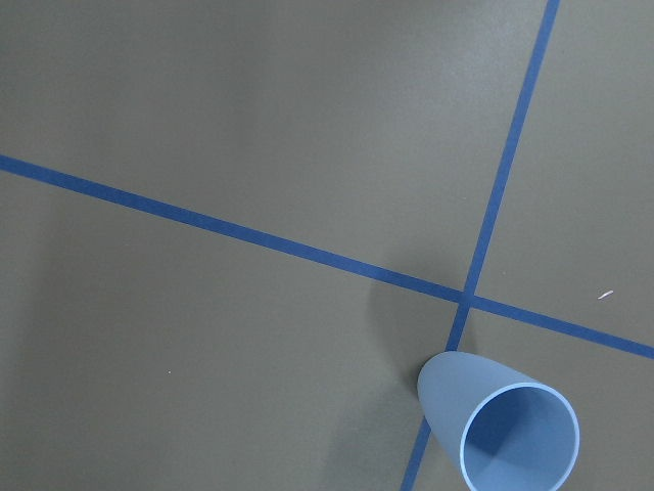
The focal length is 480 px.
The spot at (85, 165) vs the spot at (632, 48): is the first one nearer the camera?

Yes

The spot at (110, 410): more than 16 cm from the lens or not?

Yes

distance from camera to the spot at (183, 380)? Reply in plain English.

It's roughly 35.4 cm from the lens.

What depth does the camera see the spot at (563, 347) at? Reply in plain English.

40.2 cm, roughly.

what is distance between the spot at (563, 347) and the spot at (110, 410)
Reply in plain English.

~36.4 cm

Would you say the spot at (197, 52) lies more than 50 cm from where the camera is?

No

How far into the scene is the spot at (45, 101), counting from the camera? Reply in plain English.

Estimated at 32.5 cm.

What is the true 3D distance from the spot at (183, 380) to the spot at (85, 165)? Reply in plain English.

About 16.9 cm apart.

